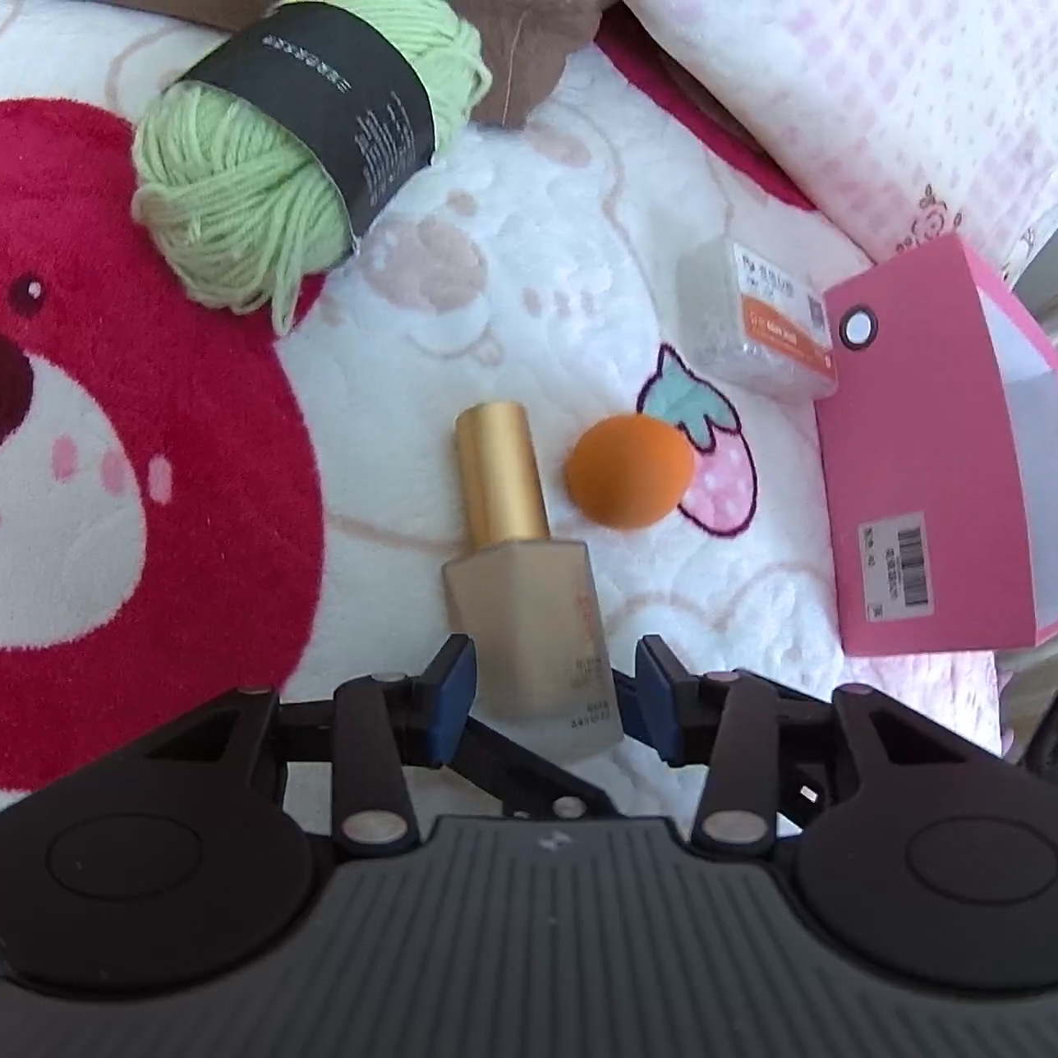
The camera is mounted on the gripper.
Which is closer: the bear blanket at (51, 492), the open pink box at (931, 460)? The bear blanket.
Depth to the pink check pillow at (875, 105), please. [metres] ~0.270m.
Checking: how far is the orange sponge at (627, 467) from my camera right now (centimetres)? ~19.6cm.
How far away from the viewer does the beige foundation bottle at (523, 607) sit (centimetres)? ~15.2cm.
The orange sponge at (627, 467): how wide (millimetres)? ~42mm.
